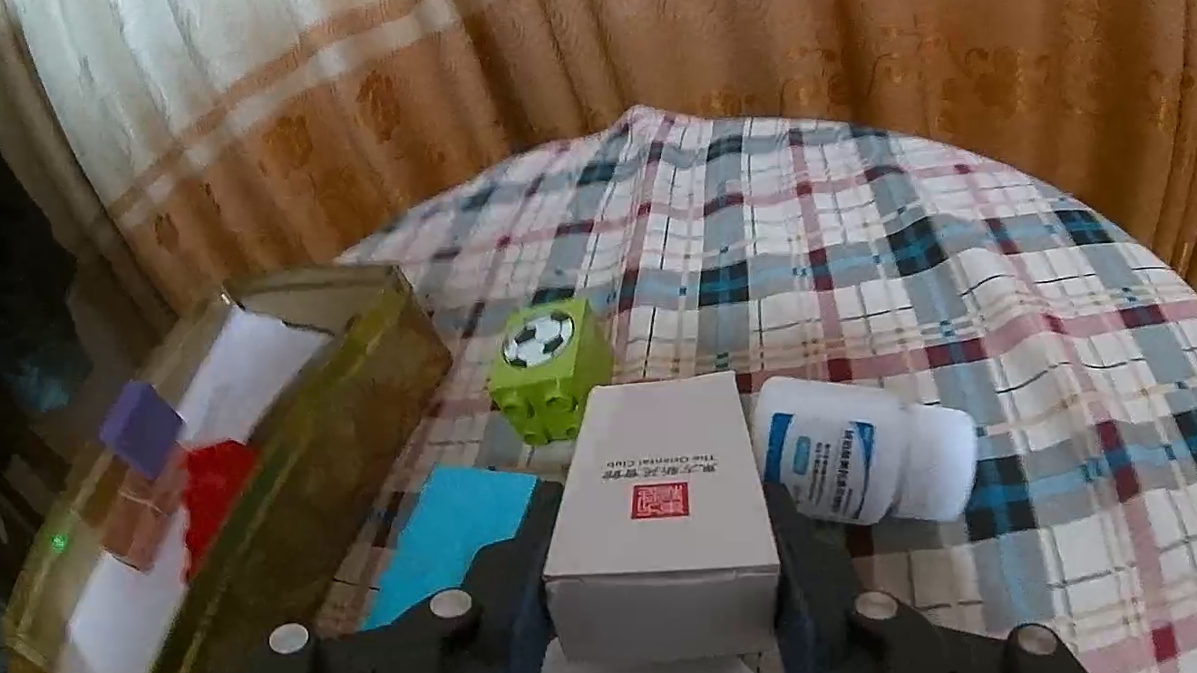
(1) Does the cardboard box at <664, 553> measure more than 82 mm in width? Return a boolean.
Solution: false
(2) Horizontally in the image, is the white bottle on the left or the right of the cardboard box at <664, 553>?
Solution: right
